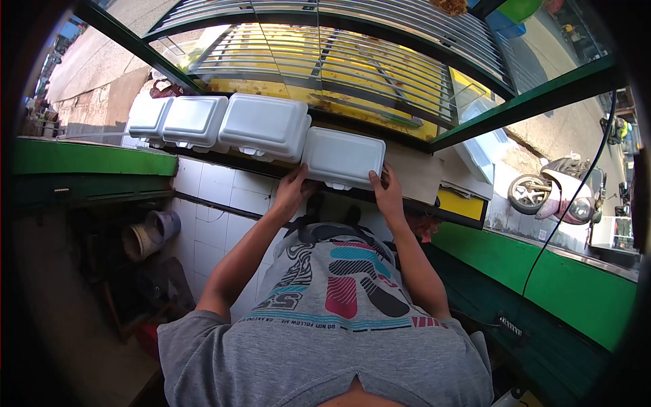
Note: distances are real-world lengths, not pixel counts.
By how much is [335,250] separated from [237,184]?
117.9 cm

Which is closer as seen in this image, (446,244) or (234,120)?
(234,120)

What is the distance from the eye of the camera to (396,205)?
42.8 cm

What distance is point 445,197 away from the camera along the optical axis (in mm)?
520

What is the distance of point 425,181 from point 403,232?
7.35 inches

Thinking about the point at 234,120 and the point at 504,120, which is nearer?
the point at 504,120

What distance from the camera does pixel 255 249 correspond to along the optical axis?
39.2 cm

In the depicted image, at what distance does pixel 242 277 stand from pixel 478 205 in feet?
2.20

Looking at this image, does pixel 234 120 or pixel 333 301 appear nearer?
pixel 333 301

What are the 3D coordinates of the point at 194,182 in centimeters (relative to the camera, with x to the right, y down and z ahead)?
(-101.3, -13.3, 131.8)

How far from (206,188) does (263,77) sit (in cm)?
122.4

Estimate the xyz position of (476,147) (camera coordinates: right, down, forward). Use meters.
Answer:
(0.439, -0.158, 0.494)

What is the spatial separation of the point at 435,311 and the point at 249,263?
0.38 meters

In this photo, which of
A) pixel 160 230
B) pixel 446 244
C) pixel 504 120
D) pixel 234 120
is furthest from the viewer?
pixel 160 230

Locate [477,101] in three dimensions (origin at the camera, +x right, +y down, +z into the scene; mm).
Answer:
(484, -322, 496)

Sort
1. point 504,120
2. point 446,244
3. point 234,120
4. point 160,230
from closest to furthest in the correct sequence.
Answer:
point 504,120, point 234,120, point 446,244, point 160,230

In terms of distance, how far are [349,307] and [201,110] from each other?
48.1 centimetres

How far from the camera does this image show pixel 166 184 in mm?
1233

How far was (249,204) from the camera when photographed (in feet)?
4.45

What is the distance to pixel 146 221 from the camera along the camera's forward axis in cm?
108.7

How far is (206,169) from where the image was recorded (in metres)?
1.32

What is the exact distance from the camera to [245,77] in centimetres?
39.1

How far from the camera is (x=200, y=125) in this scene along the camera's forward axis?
374 millimetres
